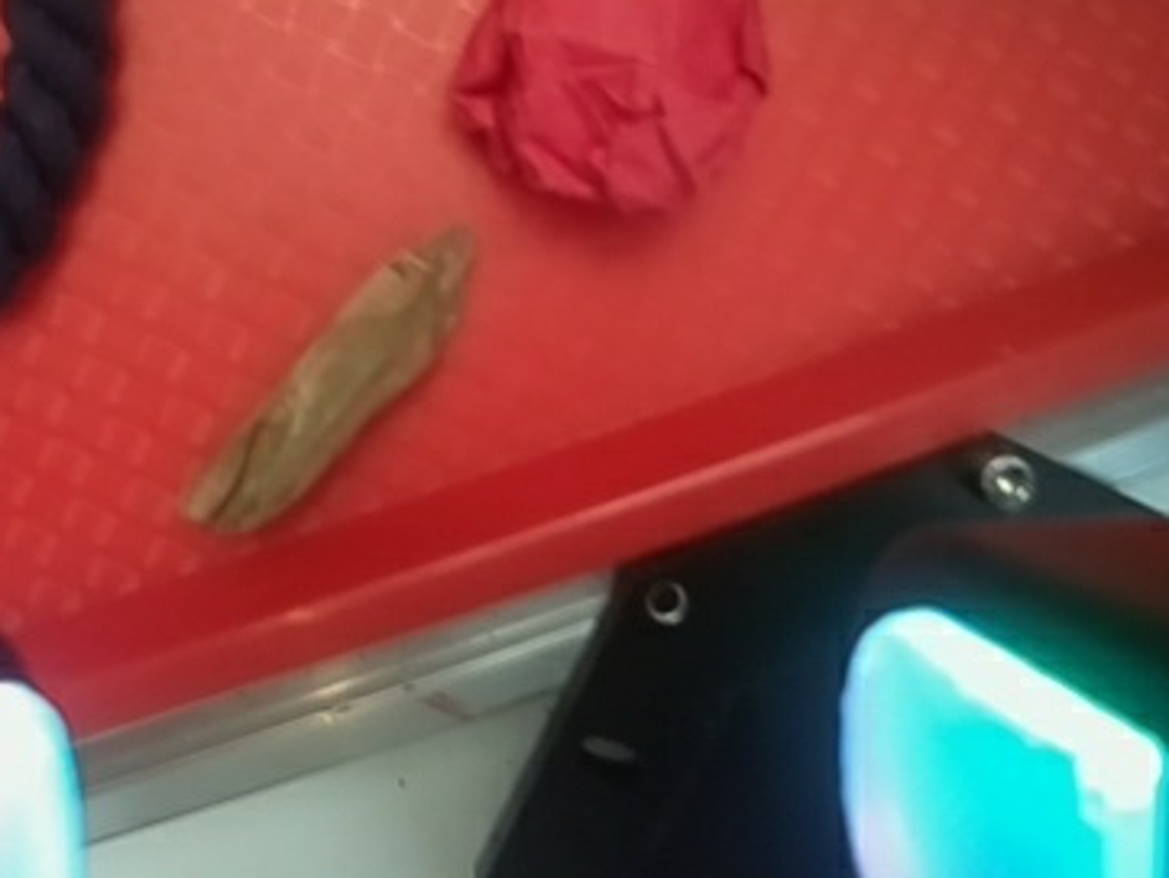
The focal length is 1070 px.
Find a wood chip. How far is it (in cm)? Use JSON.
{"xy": [393, 328], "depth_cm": 17.3}
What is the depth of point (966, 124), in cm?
18.9
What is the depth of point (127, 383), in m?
0.186
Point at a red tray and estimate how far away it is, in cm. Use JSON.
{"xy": [1164, 53], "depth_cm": 18.9}
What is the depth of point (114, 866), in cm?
20.0
